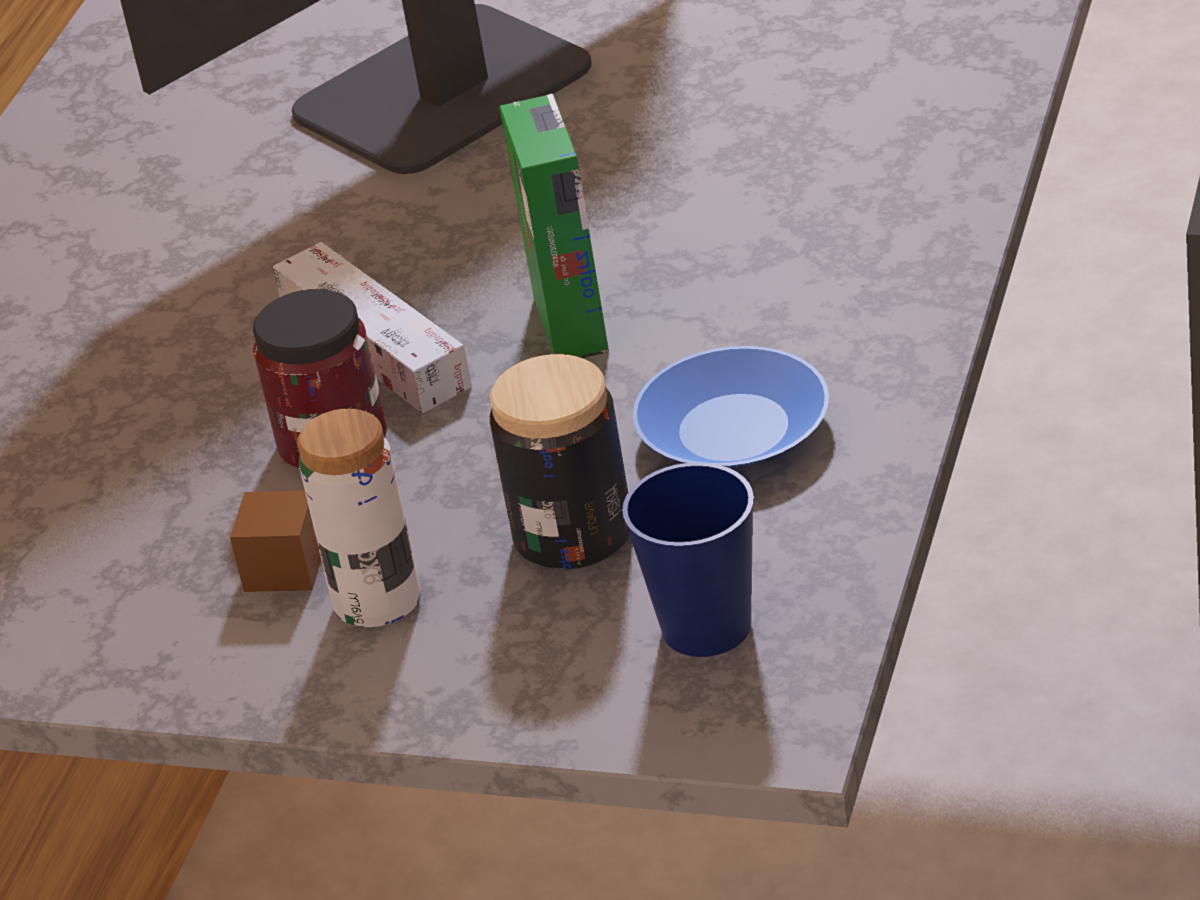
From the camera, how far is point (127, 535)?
2427 mm

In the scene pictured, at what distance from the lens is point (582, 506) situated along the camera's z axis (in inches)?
90.17

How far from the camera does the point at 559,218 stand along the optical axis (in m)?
2.447

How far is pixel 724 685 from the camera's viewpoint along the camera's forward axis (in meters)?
2.212

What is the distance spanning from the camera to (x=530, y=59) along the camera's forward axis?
2.861m

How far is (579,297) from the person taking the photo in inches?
98.07

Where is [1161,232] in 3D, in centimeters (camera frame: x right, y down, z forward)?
(67.4, -26.1, 404.2)

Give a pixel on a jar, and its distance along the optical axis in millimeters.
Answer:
(559,461), 2264 millimeters

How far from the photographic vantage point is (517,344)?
2.550 m

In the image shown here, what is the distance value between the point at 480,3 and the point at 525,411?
80.0cm

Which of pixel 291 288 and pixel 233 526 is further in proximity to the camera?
pixel 291 288

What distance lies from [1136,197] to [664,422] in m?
1.807

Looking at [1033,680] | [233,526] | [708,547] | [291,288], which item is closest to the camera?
[708,547]

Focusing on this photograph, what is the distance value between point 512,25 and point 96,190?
1.278 feet

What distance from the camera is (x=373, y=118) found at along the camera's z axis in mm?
2819

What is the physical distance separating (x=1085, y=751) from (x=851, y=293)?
0.956 m

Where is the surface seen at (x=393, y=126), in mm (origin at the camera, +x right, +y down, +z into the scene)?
(-172, -269, 2805)

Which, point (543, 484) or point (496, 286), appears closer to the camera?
point (543, 484)
